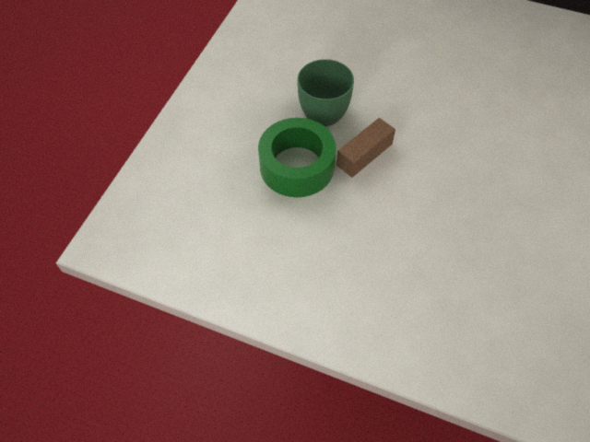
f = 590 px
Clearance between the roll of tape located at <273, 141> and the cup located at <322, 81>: 0.8 inches
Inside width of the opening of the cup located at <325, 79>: 3.3 inches
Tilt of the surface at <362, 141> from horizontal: 0 degrees
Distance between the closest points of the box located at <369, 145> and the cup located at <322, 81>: 1.9 inches
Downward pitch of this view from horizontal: 58 degrees
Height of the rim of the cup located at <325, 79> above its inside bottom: 2.7 inches
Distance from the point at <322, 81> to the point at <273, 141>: 6.2 inches
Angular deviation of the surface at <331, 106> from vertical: 2 degrees
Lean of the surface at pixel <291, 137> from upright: 0 degrees
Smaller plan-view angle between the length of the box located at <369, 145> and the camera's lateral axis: 44 degrees
